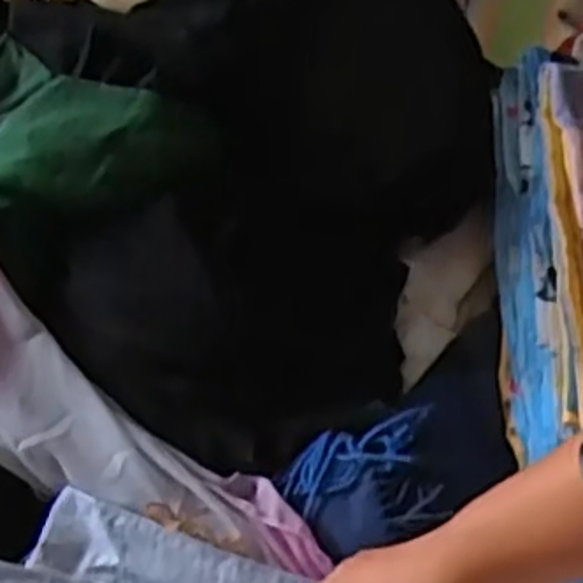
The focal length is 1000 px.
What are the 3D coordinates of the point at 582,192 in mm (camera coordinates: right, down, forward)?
(222, -75, 780)

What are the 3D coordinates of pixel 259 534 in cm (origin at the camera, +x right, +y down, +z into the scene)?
(-2.1, 15.8, 64.3)

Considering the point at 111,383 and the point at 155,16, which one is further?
the point at 155,16

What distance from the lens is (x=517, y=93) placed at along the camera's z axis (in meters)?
0.873

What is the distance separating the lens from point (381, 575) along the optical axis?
501mm

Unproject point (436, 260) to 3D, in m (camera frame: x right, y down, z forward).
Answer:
(0.116, -0.024, 0.814)

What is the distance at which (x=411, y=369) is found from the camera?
750mm

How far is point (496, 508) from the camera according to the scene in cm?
45.5

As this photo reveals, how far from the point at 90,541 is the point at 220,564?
0.310 feet

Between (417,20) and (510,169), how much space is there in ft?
0.501

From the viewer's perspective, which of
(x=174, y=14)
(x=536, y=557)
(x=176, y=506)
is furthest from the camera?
(x=174, y=14)

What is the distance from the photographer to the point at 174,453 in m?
0.677

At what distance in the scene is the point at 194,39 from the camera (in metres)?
0.751

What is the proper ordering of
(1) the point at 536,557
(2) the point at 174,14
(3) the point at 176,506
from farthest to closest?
(2) the point at 174,14
(3) the point at 176,506
(1) the point at 536,557

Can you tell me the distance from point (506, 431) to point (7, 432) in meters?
0.354

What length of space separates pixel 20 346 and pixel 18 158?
5.28 inches

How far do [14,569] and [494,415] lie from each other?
35.0cm

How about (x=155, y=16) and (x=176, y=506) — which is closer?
(x=176, y=506)

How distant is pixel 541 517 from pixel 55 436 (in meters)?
0.374

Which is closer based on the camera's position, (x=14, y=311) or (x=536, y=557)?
(x=536, y=557)

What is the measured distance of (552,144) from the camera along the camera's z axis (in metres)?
0.803

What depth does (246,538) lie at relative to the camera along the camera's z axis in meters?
0.646

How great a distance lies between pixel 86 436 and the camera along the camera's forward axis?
688mm
